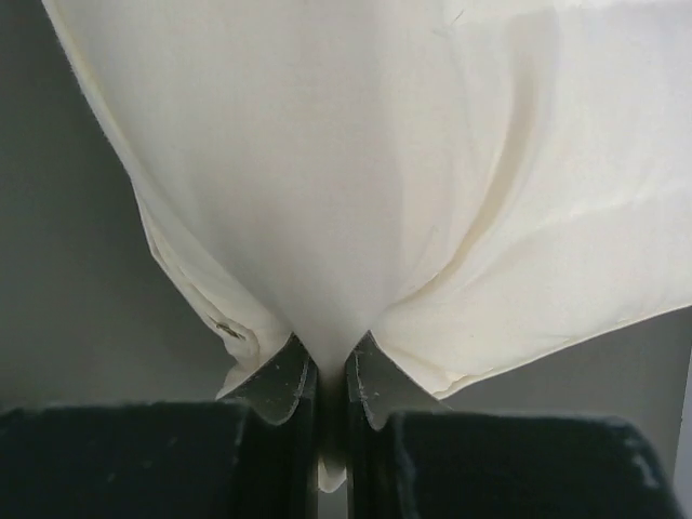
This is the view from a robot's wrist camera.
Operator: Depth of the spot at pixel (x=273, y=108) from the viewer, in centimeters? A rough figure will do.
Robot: Its depth is about 16 cm.
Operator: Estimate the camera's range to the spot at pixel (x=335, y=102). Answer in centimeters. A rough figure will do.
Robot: 17 cm, roughly.
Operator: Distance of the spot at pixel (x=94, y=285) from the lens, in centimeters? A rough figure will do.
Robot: Roughly 17 cm from the viewpoint.
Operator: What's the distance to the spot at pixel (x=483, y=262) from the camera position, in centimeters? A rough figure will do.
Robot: Somewhere near 21 cm.
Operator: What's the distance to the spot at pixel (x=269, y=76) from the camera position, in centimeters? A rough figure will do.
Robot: The spot at pixel (x=269, y=76) sits about 16 cm away.
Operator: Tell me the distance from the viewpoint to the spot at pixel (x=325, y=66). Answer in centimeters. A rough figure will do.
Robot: Close to 16 cm.
